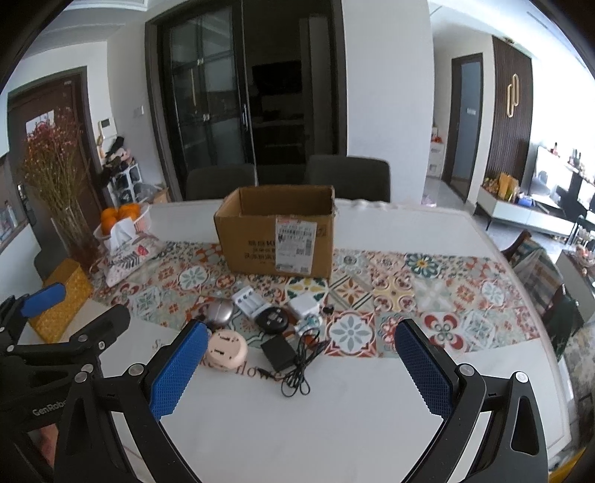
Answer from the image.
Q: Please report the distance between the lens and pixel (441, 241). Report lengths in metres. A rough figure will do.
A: ~0.58 metres.
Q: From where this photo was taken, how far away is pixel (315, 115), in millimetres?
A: ~1512 millimetres.
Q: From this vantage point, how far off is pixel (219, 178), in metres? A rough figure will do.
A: ~0.90 metres.
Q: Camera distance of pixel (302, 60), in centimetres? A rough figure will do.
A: ~129 centimetres.
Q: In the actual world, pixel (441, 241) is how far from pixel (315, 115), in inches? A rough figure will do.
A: ~56 inches.
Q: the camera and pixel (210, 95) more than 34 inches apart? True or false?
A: True.
